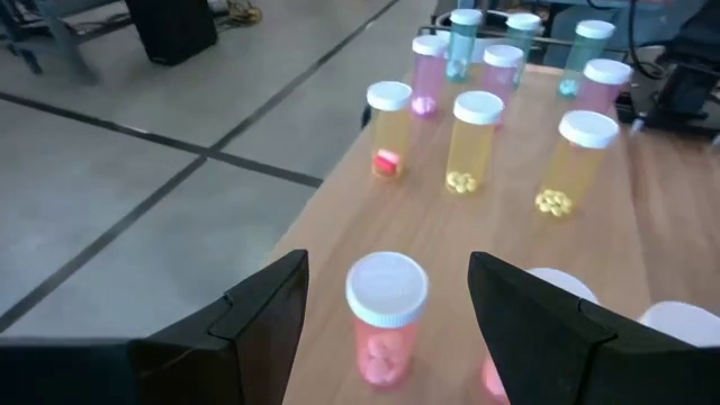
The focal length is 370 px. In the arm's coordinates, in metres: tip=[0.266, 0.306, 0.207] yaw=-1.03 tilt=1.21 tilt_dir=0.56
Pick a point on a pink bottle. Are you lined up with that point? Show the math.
Pink bottle: at (384, 318)
Spot straight below the gripper: (395, 295)
Offset right in the image ≈ -0.004 m
Offset up in the image ≈ -0.007 m
Image right, in the arm's axes = (cos(yaw), sin(yaw)) = (cos(-1.03), sin(-1.03)) = (0.515, -0.857)
Image up, in the arm's axes = (-sin(yaw), cos(yaw)) = (0.857, 0.515)
Move = offset right · image right + offset up · image up = -0.004 · (0.515, -0.857) + (-0.007) · (0.857, 0.515) = (-0.008, 0.000) m
Goal = tip + move = (0.266, 0.306) + (-0.008, 0.000) = (0.258, 0.306) m
Distance to move = √((-0.008)² + 0.000²) = 0.008 m
Lined up (within 0.02 m)? 0.008 < 0.02, so yes
